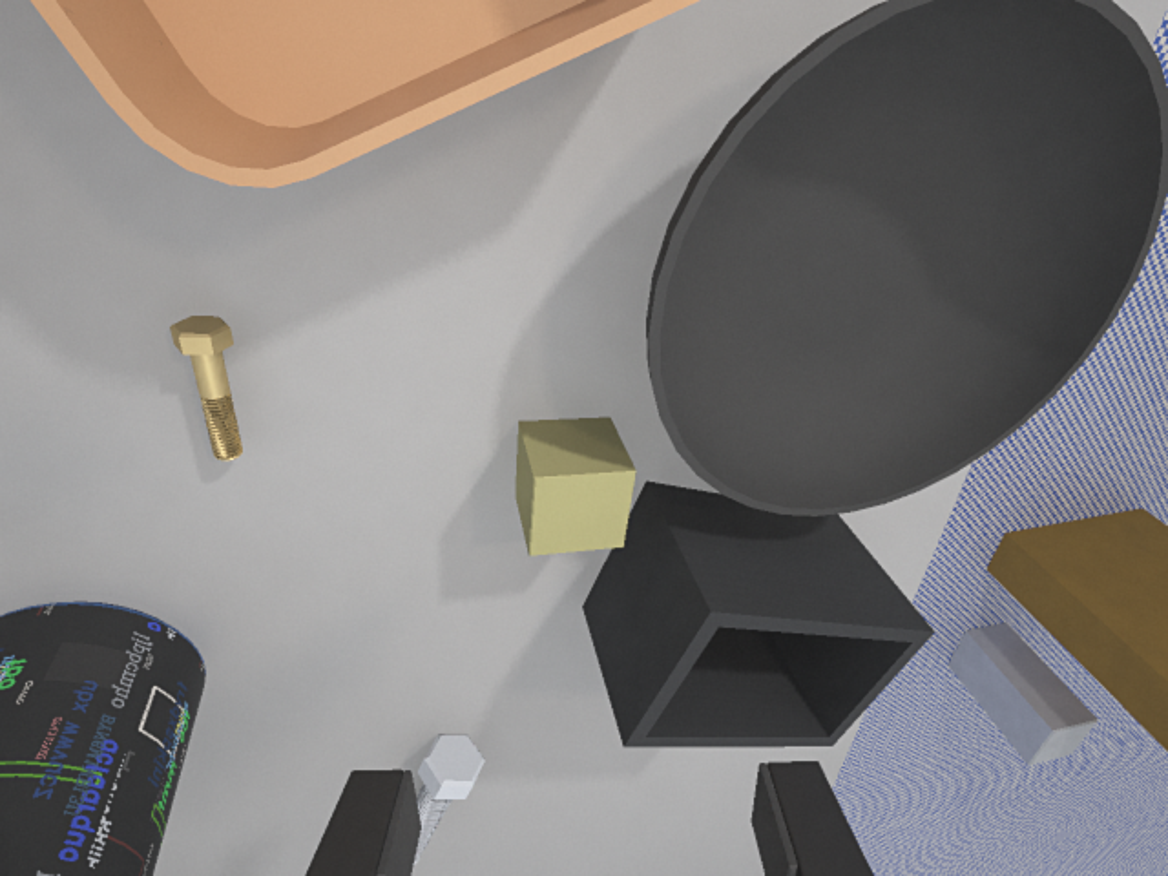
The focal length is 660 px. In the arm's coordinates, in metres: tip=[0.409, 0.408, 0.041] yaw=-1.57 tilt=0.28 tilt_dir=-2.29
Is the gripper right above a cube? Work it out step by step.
Cube: at (572, 484)
Where the gripper would land: (492, 388)
Error right in the picture ≈ 0.019 m
Error up in the picture ≈ -0.018 m
Picture right, in the arm's axes = (cos(yaw), sin(yaw)) = (cos(-1.57), sin(-1.57)) = (0.001, -1.000)
Picture up, in the arm's axes = (-sin(yaw), cos(yaw)) = (1.000, 0.001)
Move = error right · picture right + error up · picture up = 0.019 · (0.001, -1.000) + (-0.018) · (1.000, 0.001) = (-0.018, -0.019) m
New position = tip + move = (0.409, 0.408) + (-0.018, -0.019) = (0.391, 0.389) m
Distance to move = √((-0.018)² + (-0.019)²) = 0.026 m
Lined up (within 0.02 m)? 0.026 ≥ 0.02, so no
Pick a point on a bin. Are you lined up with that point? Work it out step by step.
Bin: at (743, 583)
Where the gripper would land: (492, 388)
Error right in the picture ≈ 0.072 m
Error up in the picture ≈ -0.056 m
Picture right, in the arm's axes = (cos(yaw), sin(yaw)) = (cos(-1.57), sin(-1.57)) = (0.001, -1.000)
Picture up, in the arm's axes = (-sin(yaw), cos(yaw)) = (1.000, 0.001)
Move = error right · picture right + error up · picture up = 0.072 · (0.001, -1.000) + (-0.056) · (1.000, 0.001) = (-0.056, -0.072) m
New position = tip + move = (0.409, 0.408) + (-0.056, -0.072) = (0.353, 0.336) m
Distance to move = √((-0.056)² + (-0.072)²) = 0.091 m
Lined up (within 0.02 m)? 0.091 ≥ 0.02, so no
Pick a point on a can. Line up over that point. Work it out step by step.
Can: at (92, 736)
Where the gripper would land: (492, 388)
Error right in the picture ≈ -0.126 m
Error up in the picture ≈ -0.068 m
Picture right, in the arm's axes = (cos(yaw), sin(yaw)) = (cos(-1.57), sin(-1.57)) = (0.001, -1.000)
Picture up, in the arm's axes = (-sin(yaw), cos(yaw)) = (1.000, 0.001)
Move = error right · picture right + error up · picture up = -0.126 · (0.001, -1.000) + (-0.068) · (1.000, 0.001) = (-0.068, 0.126) m
New position = tip + move = (0.409, 0.408) + (-0.068, 0.126) = (0.341, 0.534) m
Distance to move = √((-0.068)² + 0.126²) = 0.143 m
Lined up before the move (within 0.02 m)? 0.143 ≥ 0.02, so no
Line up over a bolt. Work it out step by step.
Bolt: at (210, 378)
Where the gripper would land: (492, 388)
Error right in the picture ≈ -0.075 m
Error up in the picture ≈ 0.020 m
Picture right, in the arm's axes = (cos(yaw), sin(yaw)) = (cos(-1.57), sin(-1.57)) = (0.001, -1.000)
Picture up, in the arm's axes = (-sin(yaw), cos(yaw)) = (1.000, 0.001)
Move = error right · picture right + error up · picture up = -0.075 · (0.001, -1.000) + 0.020 · (1.000, 0.001) = (0.020, 0.075) m
New position = tip + move = (0.409, 0.408) + (0.020, 0.075) = (0.429, 0.483) m
Distance to move = √(0.020² + 0.075²) = 0.078 m
Lined up before the move (within 0.02 m)? 0.078 ≥ 0.02, so no
